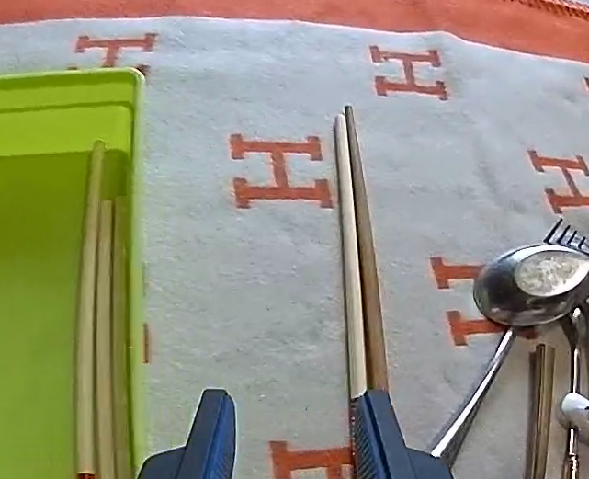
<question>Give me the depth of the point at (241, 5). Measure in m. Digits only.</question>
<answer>0.336</answer>
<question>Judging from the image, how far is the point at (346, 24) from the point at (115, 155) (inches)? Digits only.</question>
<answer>7.1</answer>
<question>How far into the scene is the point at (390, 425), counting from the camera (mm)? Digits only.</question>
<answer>105</answer>
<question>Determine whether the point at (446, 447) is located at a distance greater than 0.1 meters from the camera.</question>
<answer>yep</answer>
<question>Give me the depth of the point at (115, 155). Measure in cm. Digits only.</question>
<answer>25.2</answer>
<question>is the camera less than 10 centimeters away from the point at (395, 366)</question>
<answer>nope</answer>
